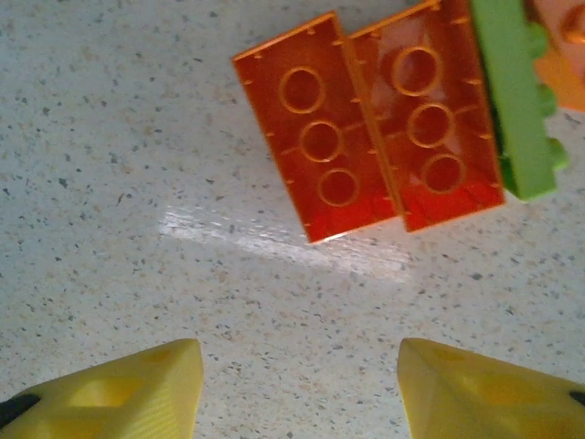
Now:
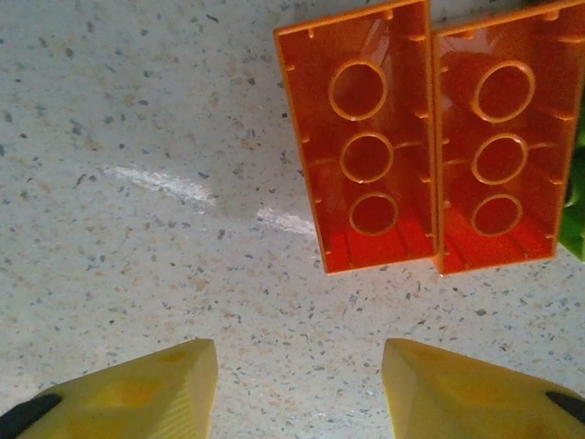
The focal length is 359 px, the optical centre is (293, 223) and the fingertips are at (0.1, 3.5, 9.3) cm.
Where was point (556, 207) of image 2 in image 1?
[491, 158]
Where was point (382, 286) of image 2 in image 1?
[377, 260]
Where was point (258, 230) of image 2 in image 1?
[260, 221]
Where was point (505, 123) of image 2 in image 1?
[426, 95]
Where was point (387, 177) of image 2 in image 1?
[345, 155]
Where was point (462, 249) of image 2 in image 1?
[422, 207]
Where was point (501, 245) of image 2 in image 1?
[455, 199]
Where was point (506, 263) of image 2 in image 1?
[465, 215]
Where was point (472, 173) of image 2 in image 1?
[411, 140]
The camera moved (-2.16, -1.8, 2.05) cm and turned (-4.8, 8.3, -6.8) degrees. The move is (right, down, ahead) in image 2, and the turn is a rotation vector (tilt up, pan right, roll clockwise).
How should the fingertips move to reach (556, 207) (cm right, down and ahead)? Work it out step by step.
In image 1: (491, 158)
Lens distortion: small
With the camera's turn undone = (491, 158) rotated by (4.8, -8.3, 6.8) degrees = (438, 152)
Shift in x = 438 - 556 = -118 px
Pixels from centre = 438 - 293 = 145 px
Depth = (focal length × move right - pixels from centre × move ahead) / shift = (359 × (-2.16) - 145 × 2.05) / (-118) = (-775.44 - 297.25) / (-118) = -1072.69 / (-118) = 9.1 cm
Right of the camera = (x - centre x) × depth / focal length = (556 - 293) × 9.1 / 359 = 6.7 cm
Down from the camera = (y - centre y) × depth / focal length = (207 - 223) × 9.1 / 359 = -0.4 cm
Offset = (right, down, depth) - fingertips = (6.7, -0.4, 9.1) - (0.1, 3.5, 9.3) = (6.6, -3.9, -0.2) cm
Between the fingers? no
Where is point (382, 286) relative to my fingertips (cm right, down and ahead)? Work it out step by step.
In image 1: (377, 260)
Lens distortion: small
With the camera's turn undone = (377, 260) rotated by (4.8, -8.3, 6.8) degrees = (320, 236)
Shift in x = 320 - 382 = -62 px
Pixels from centre = 320 - 293 = 27 px
Depth = (focal length × move right - pixels from centre × move ahead) / shift = (359 × (-2.16) - 27 × 2.05) / (-62) = (-775.44 - 55.35) / (-62) = -830.79 / (-62) = 13.4 cm
Right of the camera = (x - centre x) × depth / focal length = (382 - 293) × 13.4 / 359 = 3.3 cm
Down from the camera = (y - centre y) × depth / focal length = (286 - 223) × 13.4 / 359 = 2.4 cm
Offset = (right, down, depth) - fingertips = (3.3, 2.4, 13.4) - (0.1, 3.5, 9.3) = (3.2, -1.1, 4.1) cm
Between the fingers? no
